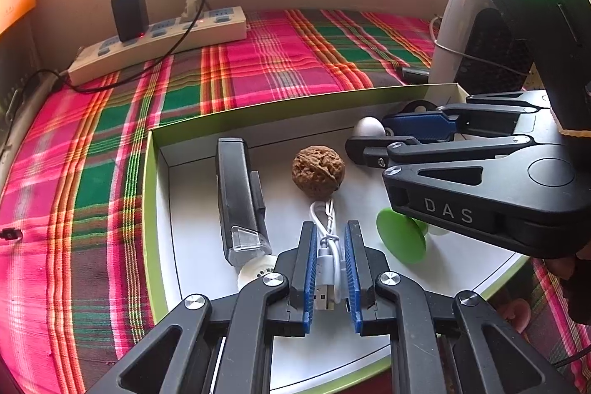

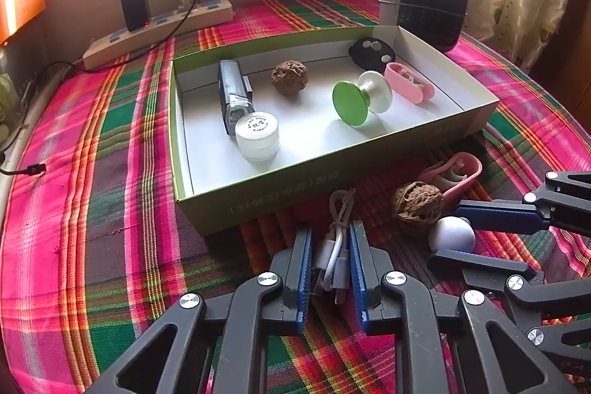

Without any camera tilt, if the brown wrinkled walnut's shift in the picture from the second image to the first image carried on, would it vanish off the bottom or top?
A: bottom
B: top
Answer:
A: bottom
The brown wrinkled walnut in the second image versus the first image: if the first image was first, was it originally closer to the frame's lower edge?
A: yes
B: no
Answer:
A: yes
